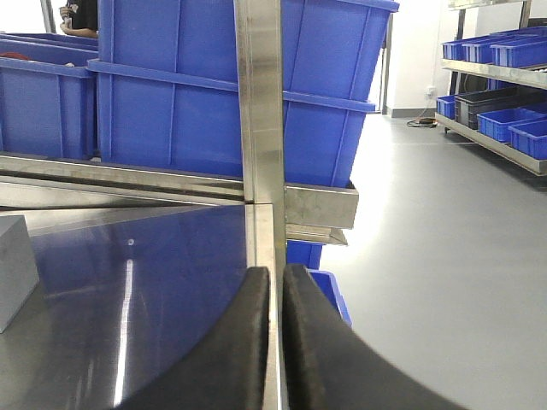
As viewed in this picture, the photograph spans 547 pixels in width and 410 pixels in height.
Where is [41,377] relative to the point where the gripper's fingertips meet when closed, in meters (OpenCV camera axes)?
(-0.180, 0.113, 0.208)

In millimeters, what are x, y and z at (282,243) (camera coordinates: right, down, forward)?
(12, 82, 661)

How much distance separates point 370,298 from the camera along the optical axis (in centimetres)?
176.8

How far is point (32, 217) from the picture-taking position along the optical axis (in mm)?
636

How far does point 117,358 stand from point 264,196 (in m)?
0.363

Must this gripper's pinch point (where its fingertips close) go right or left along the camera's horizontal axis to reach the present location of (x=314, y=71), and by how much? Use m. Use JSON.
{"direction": "right", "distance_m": 0.065}

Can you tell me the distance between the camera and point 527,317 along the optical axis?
1.622 m

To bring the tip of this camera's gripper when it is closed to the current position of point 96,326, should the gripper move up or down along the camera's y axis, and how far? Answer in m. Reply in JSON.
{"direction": "down", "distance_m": 0.093}

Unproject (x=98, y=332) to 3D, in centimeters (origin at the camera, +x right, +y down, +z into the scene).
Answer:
(-15.6, 12.5, 37.8)

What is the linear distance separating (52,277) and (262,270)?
434 mm

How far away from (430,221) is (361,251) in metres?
0.572

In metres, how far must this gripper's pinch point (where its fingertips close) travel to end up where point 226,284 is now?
0.337

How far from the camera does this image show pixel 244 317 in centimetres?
8.8

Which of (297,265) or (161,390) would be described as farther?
(297,265)

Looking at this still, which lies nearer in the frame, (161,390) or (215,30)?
(161,390)

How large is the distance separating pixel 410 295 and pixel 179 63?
1.461 m

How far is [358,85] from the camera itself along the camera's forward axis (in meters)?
0.706

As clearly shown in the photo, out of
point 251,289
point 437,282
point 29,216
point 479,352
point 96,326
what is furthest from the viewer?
point 437,282

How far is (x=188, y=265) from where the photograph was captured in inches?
19.18

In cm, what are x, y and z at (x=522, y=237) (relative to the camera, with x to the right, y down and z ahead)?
(129.7, 24.4, 223.9)

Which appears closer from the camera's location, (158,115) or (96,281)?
(96,281)

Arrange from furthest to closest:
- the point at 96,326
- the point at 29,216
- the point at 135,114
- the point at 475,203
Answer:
the point at 475,203, the point at 135,114, the point at 29,216, the point at 96,326

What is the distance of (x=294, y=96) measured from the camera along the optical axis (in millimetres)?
695

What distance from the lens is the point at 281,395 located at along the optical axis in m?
0.322

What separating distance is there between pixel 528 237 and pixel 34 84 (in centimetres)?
235.6

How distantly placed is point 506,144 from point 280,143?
3056 millimetres

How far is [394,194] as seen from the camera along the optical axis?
2.910 meters
